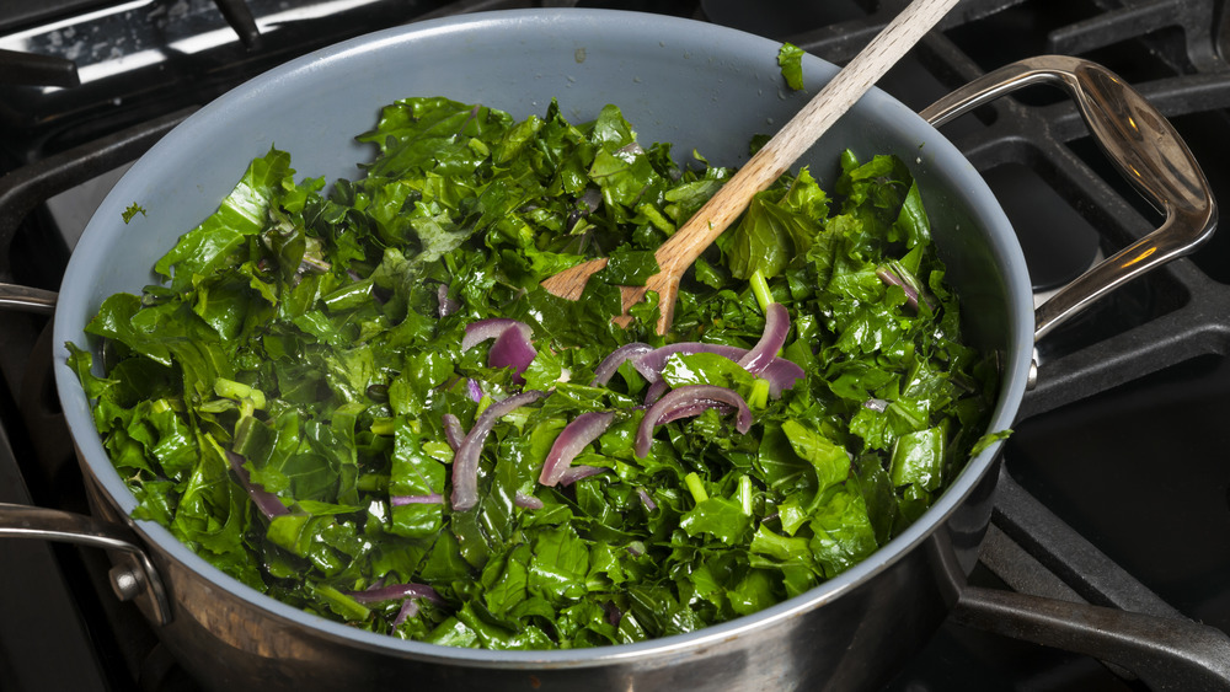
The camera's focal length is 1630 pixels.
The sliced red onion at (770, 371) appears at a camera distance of 49.1 centimetres.
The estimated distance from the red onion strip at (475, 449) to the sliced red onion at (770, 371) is 9.2 centimetres.
